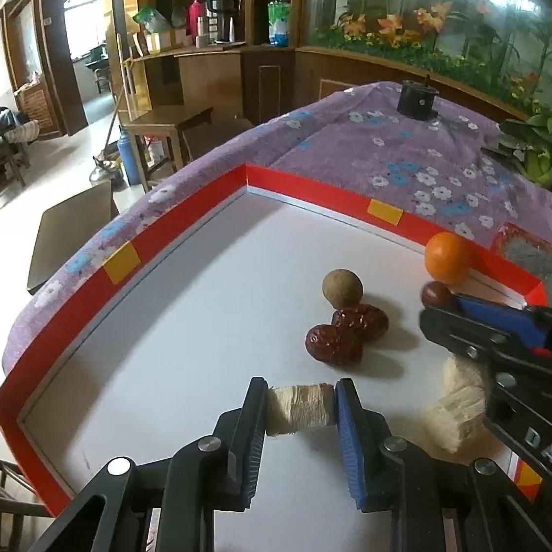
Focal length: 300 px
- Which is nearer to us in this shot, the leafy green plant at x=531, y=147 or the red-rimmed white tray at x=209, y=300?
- I'd say the red-rimmed white tray.
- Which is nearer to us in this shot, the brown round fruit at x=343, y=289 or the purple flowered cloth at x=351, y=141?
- I'd say the brown round fruit.
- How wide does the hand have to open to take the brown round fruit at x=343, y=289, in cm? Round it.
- Probably around 2 cm.
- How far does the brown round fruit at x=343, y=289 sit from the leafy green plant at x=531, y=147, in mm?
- roughly 390 mm
